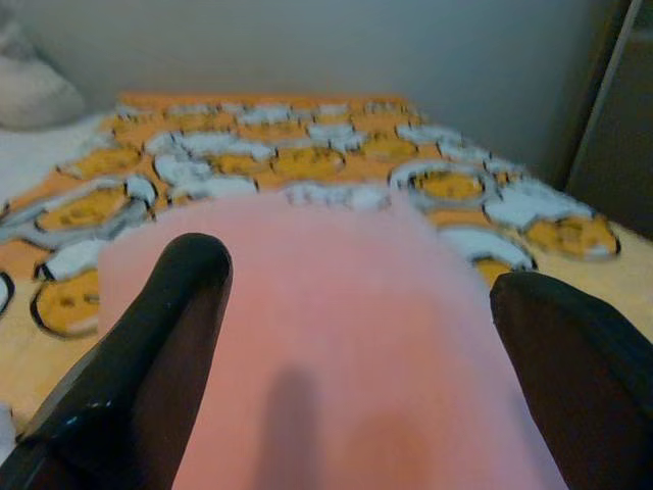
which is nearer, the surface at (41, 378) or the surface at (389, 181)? The surface at (41, 378)
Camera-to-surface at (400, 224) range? Around 10.2 inches
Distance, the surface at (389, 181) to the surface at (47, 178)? Around 22.3 inches
